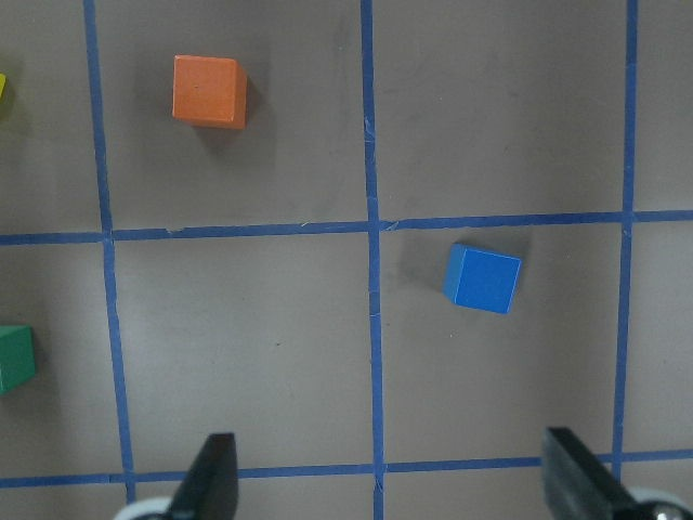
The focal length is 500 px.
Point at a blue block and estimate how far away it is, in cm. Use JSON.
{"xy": [482, 276], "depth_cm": 42.3}
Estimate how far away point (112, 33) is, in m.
0.44
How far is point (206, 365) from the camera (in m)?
0.48
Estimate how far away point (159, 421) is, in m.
0.49
